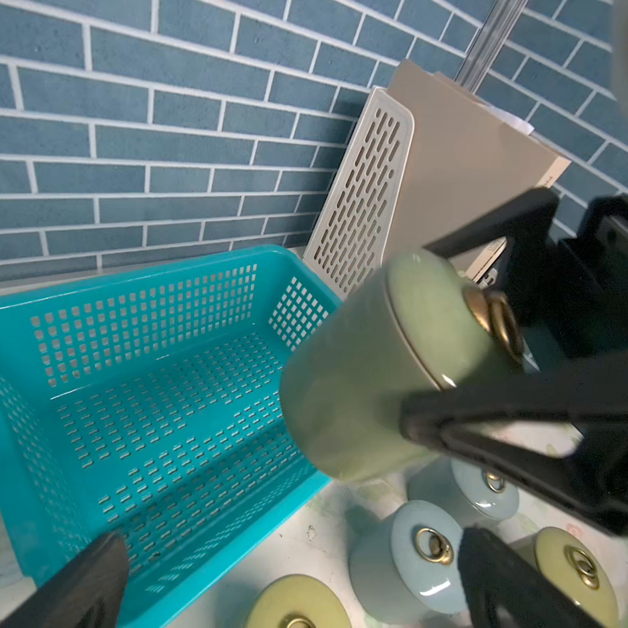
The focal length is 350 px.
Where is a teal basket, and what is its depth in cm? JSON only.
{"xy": [120, 376], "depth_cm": 39.8}
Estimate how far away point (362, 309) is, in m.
0.14
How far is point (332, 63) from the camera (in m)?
0.49
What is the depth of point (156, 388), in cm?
40.5
